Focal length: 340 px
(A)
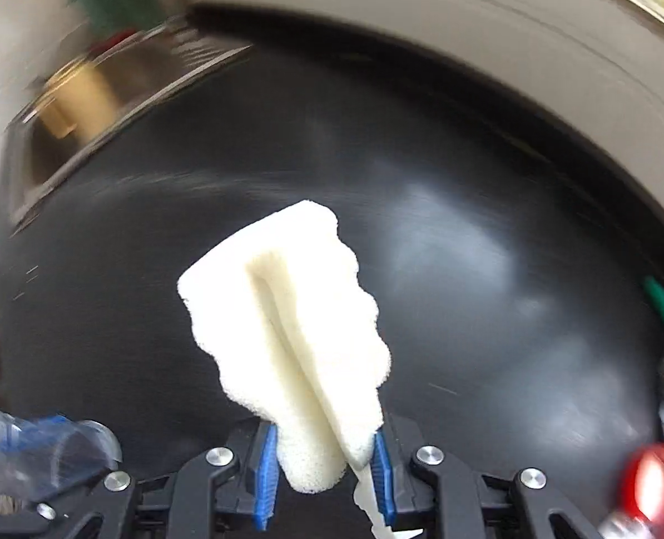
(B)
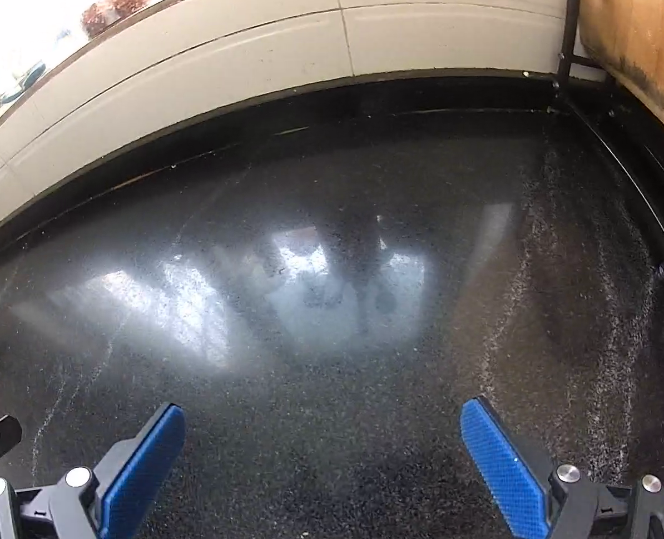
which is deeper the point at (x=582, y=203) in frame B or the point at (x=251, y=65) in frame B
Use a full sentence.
Of the point at (x=582, y=203) in frame B and the point at (x=251, y=65) in frame B, the one farther from the camera is the point at (x=251, y=65) in frame B.
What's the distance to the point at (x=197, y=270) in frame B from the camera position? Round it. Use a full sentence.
The point at (x=197, y=270) in frame B has a depth from the camera of 0.24 meters.
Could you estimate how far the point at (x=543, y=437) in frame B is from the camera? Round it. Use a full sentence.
The point at (x=543, y=437) in frame B appears at a camera distance of 0.13 meters.
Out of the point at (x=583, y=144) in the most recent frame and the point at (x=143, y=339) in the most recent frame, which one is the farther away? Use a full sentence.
Of the point at (x=583, y=144) in the most recent frame and the point at (x=143, y=339) in the most recent frame, the one with the larger depth is the point at (x=583, y=144) in the most recent frame.
